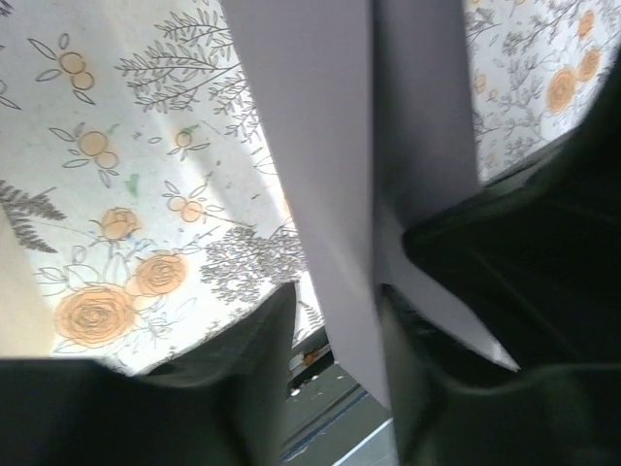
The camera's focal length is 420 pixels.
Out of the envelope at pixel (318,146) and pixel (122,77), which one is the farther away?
Pixel (122,77)

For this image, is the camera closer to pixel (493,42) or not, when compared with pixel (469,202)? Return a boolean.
False

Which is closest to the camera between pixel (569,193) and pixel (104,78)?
Pixel (569,193)

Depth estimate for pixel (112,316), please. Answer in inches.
9.9 in

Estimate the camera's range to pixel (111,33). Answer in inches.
7.9 in

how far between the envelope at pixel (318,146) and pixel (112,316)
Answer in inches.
7.1 in

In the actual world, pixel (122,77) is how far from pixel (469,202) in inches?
7.1 in

